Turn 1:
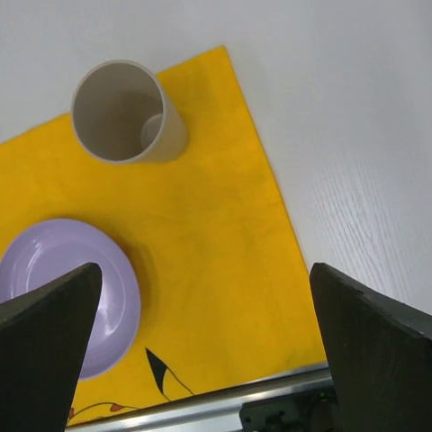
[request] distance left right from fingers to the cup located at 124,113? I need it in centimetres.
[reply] left 9.0 centimeters
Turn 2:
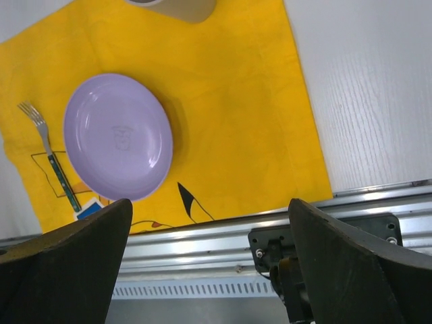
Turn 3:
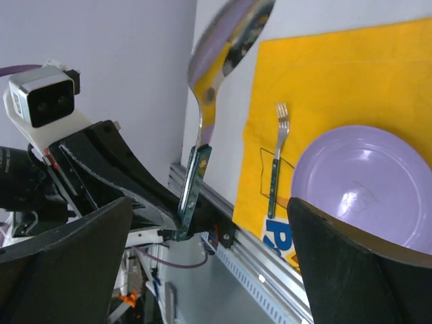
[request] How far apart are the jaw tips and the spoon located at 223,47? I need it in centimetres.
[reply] 7.9 centimeters
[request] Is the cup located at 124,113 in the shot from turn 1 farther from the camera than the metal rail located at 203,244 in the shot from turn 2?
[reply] no
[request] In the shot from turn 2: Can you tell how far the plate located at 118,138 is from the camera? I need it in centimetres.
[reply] 42.9 centimeters
